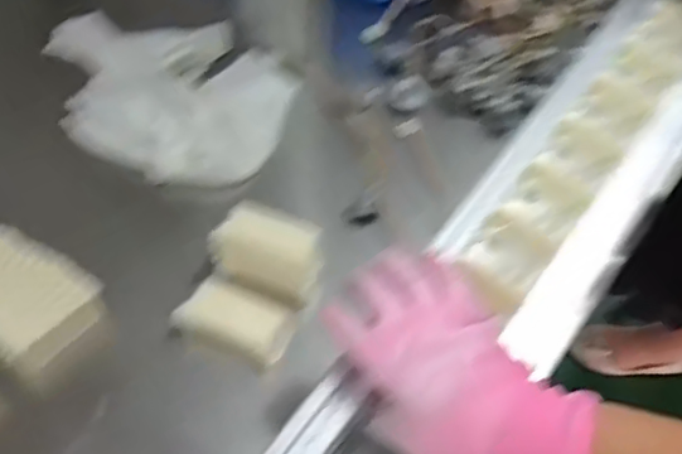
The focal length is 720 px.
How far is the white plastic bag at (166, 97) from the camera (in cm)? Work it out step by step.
Opposite edges: (42, 52), (289, 72)
Actual span ≈ 23.7 cm
Span in the image = √((289 − 42)² + (72 − 52)²) = 248 px
Depth = focal length × actual span ÷ span in the image = 720 × 23.7 ÷ 248 = 68.8 cm
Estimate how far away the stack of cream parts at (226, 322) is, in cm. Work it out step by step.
Opposite edges: (182, 302), (286, 349)
Actual span ≈ 9.3 cm
Span in the image = √((286 − 182)² + (349 − 302)²) = 114 px
Depth = focal length × actual span ÷ span in the image = 720 × 9.3 ÷ 114 = 58.7 cm
